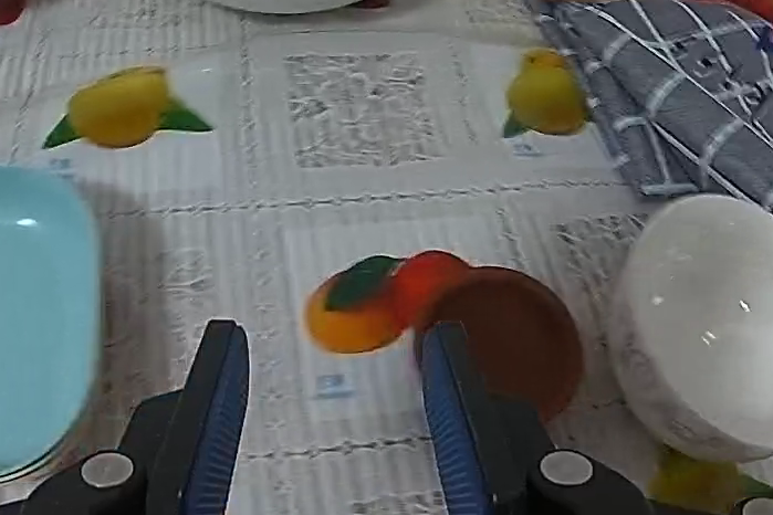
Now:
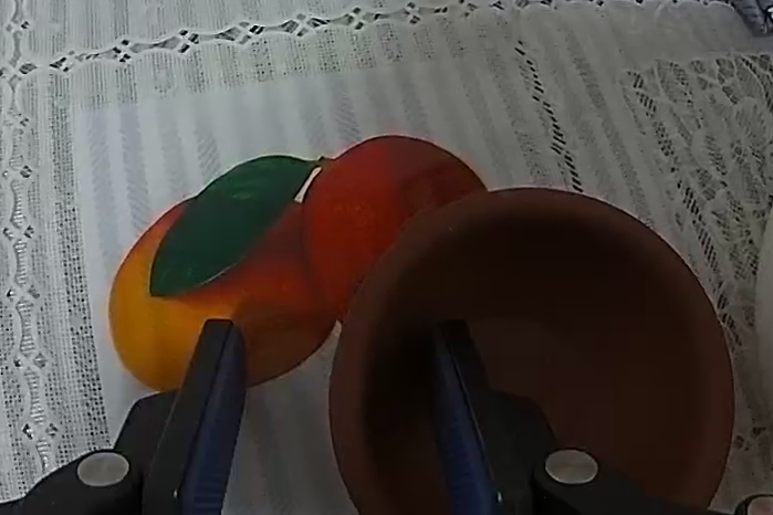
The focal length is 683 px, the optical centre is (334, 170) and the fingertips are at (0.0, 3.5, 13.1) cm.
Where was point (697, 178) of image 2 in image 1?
[591, 277]
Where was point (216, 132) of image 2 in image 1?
[354, 244]
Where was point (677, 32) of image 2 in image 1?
[591, 203]
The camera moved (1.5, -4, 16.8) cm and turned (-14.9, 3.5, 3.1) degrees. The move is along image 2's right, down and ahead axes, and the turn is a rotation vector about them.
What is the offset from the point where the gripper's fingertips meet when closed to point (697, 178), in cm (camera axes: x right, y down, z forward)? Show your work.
Match in image 1: (591, 277)
Lens distortion: noticeable, but triangulation still works here
Corrected for the turn = (591, 277) rotated by (14.9, -3.5, -3.1) degrees = (544, 85)
Shift in x = 544 - 697 = -153 px
Pixels from centre = 544 - 334 = 210 px
Depth = (focal length × move right - pixels from centre × move ahead) / shift = (683 × 1.5 - 210 × 16.8) / (-153) = (1024.5 - 3528) / (-153) = -2503.5 / (-153) = 16.4 cm
Right of the camera ≈ 9.7 cm
Down from the camera ≈ 0.2 cm
From the fingertips = (right, down, depth) - fingertips = (9.7, 0.2, 16.4) - (0.0, 3.5, 13.1) = (9.7, -3.3, 3.3) cm
Is that point where the fingertips would close? no
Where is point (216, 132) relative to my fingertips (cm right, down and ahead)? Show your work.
Match in image 1: (354, 244)
Lens distortion: small
Corrected for the turn = (354, 244) rotated by (14.9, -3.5, -3.1) degrees = (311, 65)
Shift in x = 311 - 216 = 95 px
Pixels from centre = 311 - 334 = -23 px
Depth = (focal length × move right - pixels from centre × move ahead) / shift = (683 × 1.5 - (-23) × 16.8) / 95 = (1024.5 - (-386.4)) / 95 = 1410.9 / 95 = 14.9 cm
Right of the camera = (x - centre x) × depth / focal length = (216 - 334) × 14.9 / 683 = -2.6 cm
Down from the camera = (y - centre y) × depth / focal length = (132 - 170) × 14.9 / 683 = -0.8 cm
From the fingertips = (right, down, depth) - fingertips = (-2.6, -0.8, 14.9) - (0.0, 3.5, 13.1) = (-2.6, -4.3, 1.8) cm
Is that point where the fingertips would close? no
